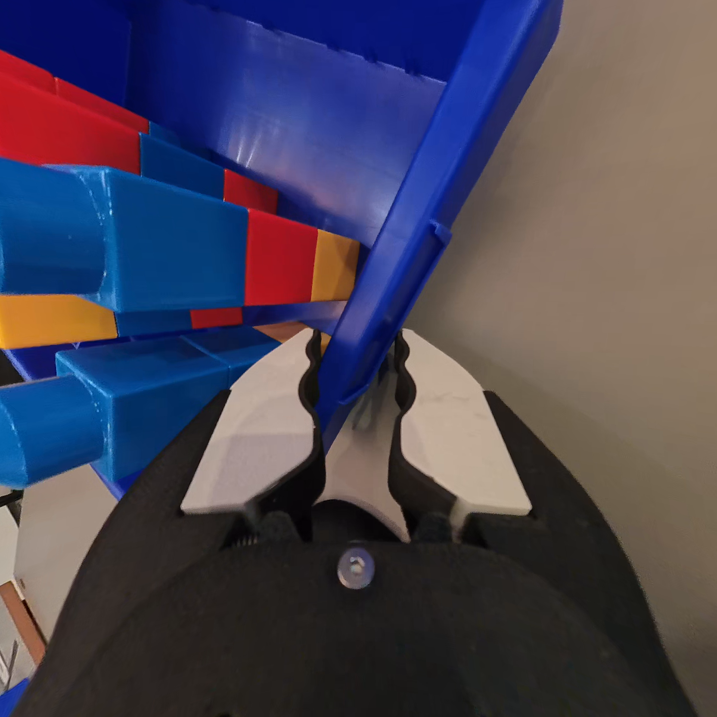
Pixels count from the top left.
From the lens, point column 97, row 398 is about 3.3 in away.
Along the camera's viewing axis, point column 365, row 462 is 7.4 in out.
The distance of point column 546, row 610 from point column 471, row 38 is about 4.9 in.
